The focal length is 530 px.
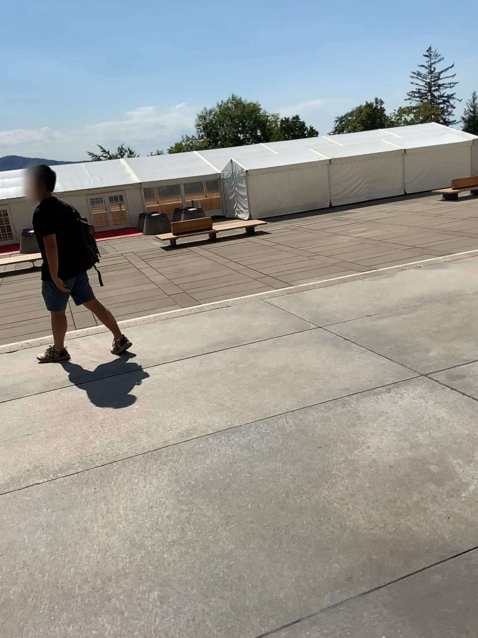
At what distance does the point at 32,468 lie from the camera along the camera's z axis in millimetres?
2891

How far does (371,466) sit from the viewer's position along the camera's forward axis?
8.26ft

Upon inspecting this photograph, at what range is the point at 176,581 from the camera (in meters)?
1.95

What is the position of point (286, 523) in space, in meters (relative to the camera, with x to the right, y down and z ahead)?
(0.20, 0.87, 2.18)

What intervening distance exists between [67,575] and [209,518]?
1.97 ft

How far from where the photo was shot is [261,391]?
354 cm

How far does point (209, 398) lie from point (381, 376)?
1157mm

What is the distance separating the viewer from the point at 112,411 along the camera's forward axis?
11.7 ft

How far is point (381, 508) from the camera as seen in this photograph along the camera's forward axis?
2205 mm

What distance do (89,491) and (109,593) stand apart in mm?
739

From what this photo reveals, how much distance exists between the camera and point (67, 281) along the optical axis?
4.49 meters

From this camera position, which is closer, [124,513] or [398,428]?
[124,513]

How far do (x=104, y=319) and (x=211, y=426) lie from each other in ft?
6.14

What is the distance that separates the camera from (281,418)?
10.2 feet

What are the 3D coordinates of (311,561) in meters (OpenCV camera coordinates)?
(0.27, 0.92, 1.96)

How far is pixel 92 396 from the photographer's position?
3.78 meters

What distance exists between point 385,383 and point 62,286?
2744mm

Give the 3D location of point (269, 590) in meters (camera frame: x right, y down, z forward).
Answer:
(0.11, 0.97, 1.84)

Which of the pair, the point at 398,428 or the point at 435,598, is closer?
the point at 435,598

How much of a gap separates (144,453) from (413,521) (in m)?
1.46

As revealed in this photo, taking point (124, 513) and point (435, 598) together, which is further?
point (124, 513)

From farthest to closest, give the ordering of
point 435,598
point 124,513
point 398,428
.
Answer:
1. point 398,428
2. point 124,513
3. point 435,598

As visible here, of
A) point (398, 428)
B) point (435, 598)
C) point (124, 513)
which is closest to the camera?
point (435, 598)
